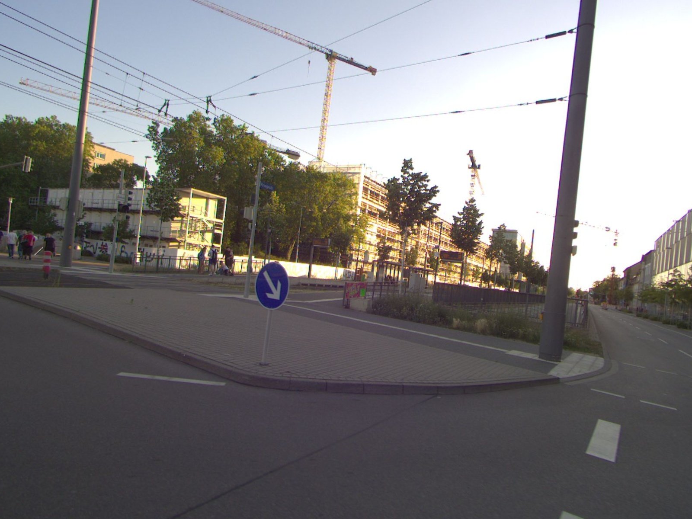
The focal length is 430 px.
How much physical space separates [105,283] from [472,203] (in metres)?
20.0

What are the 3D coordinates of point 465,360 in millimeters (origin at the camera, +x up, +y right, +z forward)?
(-1767, 2176, 7598)

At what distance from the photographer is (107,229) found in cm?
4920

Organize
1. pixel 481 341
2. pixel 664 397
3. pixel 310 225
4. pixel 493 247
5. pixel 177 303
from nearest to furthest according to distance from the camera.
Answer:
pixel 664 397 < pixel 177 303 < pixel 481 341 < pixel 493 247 < pixel 310 225

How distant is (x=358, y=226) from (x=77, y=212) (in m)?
51.0

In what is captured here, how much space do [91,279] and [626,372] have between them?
57.6 ft

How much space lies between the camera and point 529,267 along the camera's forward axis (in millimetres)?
51548

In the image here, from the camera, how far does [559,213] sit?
31.0 ft

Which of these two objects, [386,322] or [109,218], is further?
[109,218]

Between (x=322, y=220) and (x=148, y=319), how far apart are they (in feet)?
220

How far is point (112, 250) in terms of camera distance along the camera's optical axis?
5231cm

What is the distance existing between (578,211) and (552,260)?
3.99 ft

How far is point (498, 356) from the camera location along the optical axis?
9.14 m

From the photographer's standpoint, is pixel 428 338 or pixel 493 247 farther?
pixel 493 247

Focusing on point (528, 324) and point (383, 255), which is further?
point (383, 255)

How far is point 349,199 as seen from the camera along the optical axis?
7126cm

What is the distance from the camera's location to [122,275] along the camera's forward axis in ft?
69.2

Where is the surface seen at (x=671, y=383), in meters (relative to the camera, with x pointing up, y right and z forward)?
(-2.50, 6.85, 8.51)

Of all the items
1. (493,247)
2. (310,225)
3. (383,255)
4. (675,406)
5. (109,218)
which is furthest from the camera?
(310,225)

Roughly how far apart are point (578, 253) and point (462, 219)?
1724cm

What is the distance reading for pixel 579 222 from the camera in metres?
9.69

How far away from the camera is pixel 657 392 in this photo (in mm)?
7477

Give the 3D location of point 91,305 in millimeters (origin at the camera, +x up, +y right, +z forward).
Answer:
(-875, -4935, 8619)
